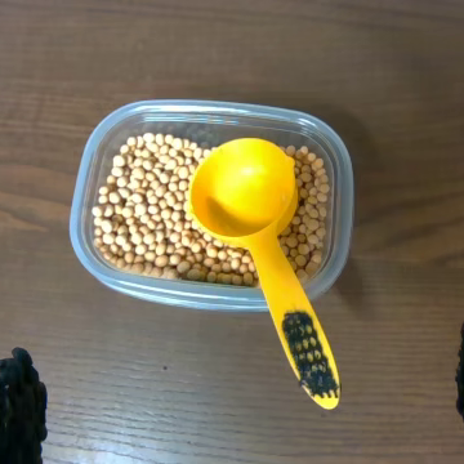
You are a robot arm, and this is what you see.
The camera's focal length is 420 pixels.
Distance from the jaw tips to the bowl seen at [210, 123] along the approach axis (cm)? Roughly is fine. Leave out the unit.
19
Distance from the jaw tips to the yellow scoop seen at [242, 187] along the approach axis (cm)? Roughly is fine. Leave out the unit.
18
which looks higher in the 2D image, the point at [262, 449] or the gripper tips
the gripper tips
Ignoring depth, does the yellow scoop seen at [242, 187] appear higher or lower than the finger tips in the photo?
higher
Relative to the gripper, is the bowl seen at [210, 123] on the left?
yes
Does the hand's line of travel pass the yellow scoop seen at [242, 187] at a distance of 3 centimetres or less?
yes
